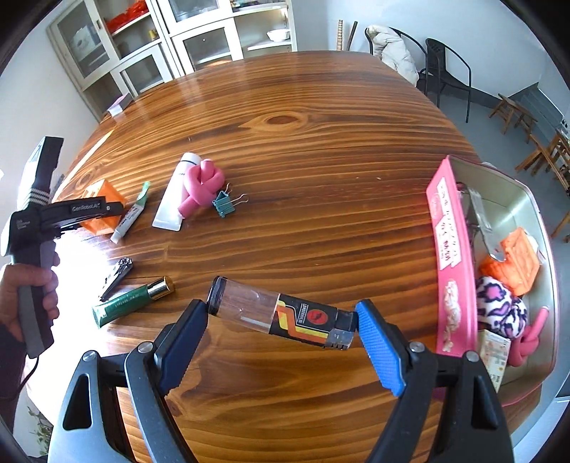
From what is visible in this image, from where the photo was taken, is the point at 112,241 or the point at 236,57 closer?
the point at 112,241

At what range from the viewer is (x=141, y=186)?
0.908ft

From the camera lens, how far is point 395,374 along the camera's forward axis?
58mm

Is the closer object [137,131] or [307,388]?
[307,388]

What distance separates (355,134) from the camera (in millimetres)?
268

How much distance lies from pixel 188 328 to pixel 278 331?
0.145 feet

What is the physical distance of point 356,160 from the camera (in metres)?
0.24

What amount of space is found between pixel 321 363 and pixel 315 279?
0.242 feet

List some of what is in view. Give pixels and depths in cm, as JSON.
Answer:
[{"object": "dark green tube", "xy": [132, 301], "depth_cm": 18.3}, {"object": "white tube", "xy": [175, 192], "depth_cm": 23.3}, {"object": "teal binder clip", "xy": [223, 207], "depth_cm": 21.9}, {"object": "pink tin", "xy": [451, 256], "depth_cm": 15.0}, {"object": "table", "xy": [321, 142], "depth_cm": 26.4}, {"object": "small green-capped tube", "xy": [130, 217], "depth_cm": 23.8}]

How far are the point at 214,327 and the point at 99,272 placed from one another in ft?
0.64

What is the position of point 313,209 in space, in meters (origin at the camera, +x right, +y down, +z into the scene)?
(0.034, -0.034, 0.220)

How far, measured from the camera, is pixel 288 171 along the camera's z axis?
247 mm

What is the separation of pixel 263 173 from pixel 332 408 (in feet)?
0.83

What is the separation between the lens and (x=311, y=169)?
24.5 cm

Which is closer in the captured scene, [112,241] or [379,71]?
[112,241]

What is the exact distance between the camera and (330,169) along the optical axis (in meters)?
0.24

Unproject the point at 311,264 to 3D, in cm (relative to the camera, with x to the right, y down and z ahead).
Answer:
(2.8, 1.9, 19.5)

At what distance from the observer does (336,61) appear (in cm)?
42.0
